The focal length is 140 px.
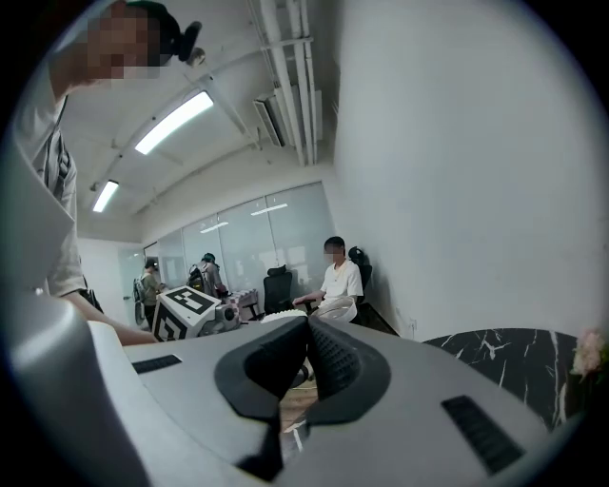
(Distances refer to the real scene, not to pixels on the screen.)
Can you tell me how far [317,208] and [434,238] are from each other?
79.69 inches

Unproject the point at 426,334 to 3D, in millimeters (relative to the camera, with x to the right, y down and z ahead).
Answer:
(864, 640, 766)

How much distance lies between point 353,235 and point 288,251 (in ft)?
3.784

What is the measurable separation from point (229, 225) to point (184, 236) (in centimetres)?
134.8

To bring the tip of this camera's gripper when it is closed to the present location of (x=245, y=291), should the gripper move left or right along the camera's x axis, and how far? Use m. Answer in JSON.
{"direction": "left", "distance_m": 1.082}

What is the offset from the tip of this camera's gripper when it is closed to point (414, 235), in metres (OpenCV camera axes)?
(0.696, -0.123, 0.698)

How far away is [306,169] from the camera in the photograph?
251.5 centimetres

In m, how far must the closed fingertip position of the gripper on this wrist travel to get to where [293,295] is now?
2.505

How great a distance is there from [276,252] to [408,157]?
2.287m

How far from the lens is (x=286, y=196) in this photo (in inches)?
100.14

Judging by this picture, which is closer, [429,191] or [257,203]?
[429,191]

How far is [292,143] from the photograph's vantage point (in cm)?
200.8

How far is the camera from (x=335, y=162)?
2.230 meters

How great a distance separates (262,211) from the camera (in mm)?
2579

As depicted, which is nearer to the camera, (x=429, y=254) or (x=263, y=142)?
(x=429, y=254)

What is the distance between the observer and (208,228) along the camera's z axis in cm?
267.8

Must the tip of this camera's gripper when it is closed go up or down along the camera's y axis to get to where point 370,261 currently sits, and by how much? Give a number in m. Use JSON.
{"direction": "down", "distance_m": 0.145}

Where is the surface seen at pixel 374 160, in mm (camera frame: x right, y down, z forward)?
(557, -718, 1033)

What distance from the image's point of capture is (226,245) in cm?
262.7

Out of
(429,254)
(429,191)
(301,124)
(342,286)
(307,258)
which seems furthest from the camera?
(307,258)

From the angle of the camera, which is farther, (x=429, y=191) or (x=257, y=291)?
(x=257, y=291)

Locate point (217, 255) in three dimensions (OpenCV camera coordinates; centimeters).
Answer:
(-182.9, 18.6, 264.1)

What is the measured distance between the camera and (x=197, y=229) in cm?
270.7

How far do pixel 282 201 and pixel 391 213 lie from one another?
197.5 cm

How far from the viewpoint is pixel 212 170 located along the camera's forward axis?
105.98 inches

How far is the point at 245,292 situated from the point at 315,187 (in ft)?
7.216

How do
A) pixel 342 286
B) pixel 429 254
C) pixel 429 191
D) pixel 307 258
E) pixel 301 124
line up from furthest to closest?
1. pixel 307 258
2. pixel 301 124
3. pixel 342 286
4. pixel 429 254
5. pixel 429 191
